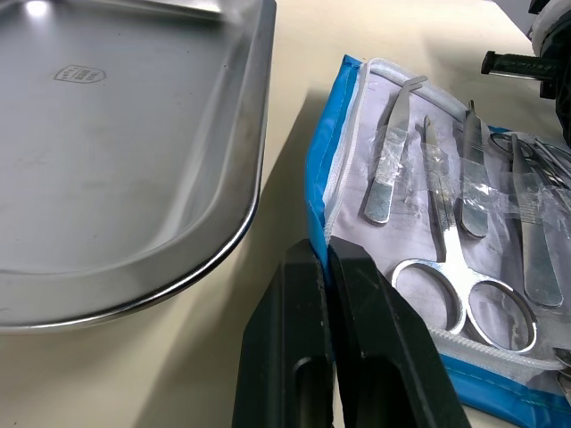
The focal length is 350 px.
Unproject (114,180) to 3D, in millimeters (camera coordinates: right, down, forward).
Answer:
(-65, -12, 132)

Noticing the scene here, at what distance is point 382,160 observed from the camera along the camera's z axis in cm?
13.9

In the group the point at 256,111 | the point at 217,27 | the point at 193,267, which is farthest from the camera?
the point at 217,27

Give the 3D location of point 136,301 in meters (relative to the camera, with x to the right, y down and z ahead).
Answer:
(-0.030, 0.017, 0.069)

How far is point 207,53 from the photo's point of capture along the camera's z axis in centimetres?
22.1

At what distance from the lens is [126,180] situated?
5.23 inches

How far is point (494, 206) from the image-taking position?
140mm

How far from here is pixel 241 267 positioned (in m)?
0.117

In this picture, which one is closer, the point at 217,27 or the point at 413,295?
the point at 413,295

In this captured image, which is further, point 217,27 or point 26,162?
point 217,27

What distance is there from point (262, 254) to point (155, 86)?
11.8 cm

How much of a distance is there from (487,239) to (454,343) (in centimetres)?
5.1

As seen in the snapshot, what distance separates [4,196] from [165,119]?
7.2cm

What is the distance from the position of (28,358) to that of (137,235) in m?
0.044

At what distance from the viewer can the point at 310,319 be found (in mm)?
64

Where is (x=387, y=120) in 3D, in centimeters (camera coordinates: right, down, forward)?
(4.6, -4.2, 16.0)

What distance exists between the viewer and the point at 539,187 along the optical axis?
149 millimetres

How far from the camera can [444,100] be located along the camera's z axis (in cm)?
18.3

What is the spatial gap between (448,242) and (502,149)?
3.30 inches

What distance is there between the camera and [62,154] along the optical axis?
0.138 metres

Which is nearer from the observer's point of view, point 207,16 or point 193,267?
point 193,267

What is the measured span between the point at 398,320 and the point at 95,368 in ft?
0.258

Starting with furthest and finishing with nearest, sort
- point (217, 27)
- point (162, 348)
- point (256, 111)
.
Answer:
point (217, 27)
point (256, 111)
point (162, 348)
